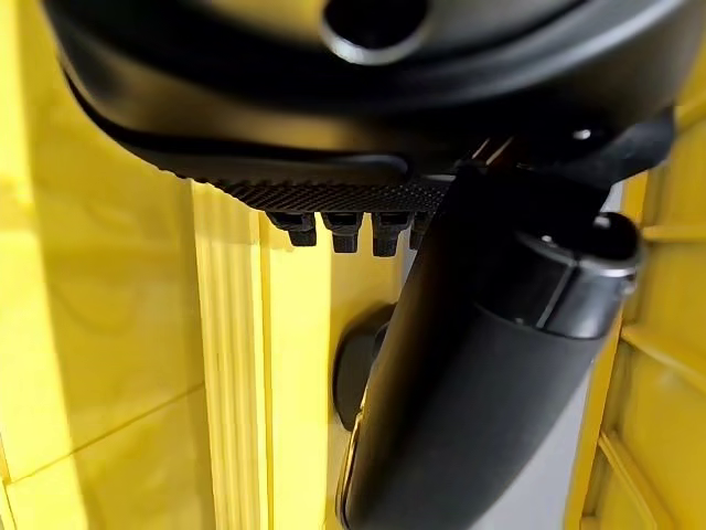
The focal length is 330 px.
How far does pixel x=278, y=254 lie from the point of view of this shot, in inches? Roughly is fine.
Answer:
10 inches
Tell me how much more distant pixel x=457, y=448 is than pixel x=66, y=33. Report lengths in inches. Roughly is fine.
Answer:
1 inch
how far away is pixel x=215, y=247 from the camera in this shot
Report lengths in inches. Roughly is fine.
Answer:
9 inches
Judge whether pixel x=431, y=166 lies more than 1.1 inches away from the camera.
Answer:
Yes
